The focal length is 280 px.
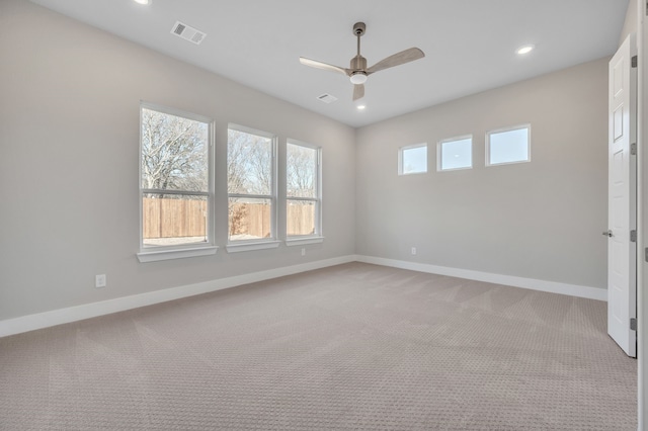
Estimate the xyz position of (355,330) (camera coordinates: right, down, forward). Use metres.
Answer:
(0.30, 1.09, 2.65)

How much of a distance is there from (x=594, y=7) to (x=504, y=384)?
3.40 metres

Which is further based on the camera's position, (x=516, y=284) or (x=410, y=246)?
(x=410, y=246)

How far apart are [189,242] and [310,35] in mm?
2884

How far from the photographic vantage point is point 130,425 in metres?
1.48

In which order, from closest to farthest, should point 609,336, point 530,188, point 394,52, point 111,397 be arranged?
point 111,397
point 609,336
point 394,52
point 530,188

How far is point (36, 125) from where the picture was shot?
259 cm

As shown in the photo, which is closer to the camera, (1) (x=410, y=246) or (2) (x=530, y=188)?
(2) (x=530, y=188)

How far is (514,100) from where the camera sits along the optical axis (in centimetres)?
411

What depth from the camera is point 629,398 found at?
1688mm

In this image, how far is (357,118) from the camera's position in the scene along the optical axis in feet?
18.5

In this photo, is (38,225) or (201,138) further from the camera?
(201,138)

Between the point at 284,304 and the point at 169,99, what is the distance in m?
2.86

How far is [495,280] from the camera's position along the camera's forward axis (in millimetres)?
4301

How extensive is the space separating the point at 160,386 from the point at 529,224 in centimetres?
467

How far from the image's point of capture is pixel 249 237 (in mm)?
4359

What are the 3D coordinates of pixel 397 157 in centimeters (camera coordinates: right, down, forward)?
(144, -114, 550)

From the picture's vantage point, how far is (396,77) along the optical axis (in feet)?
12.6

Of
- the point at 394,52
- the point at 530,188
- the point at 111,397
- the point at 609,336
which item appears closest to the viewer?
the point at 111,397

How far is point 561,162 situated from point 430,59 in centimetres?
225

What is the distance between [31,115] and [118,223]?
1.19 meters

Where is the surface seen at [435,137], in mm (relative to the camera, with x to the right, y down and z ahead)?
(1983, -1391, 4957)

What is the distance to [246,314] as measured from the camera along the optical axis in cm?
302
